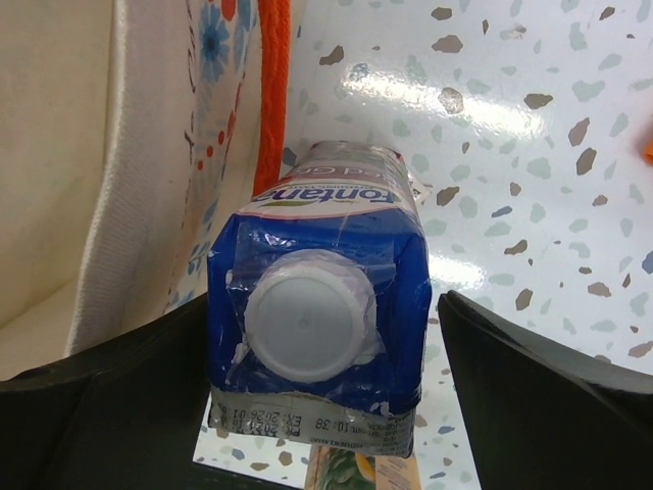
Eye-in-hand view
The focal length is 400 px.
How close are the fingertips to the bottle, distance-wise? 5.7 centimeters
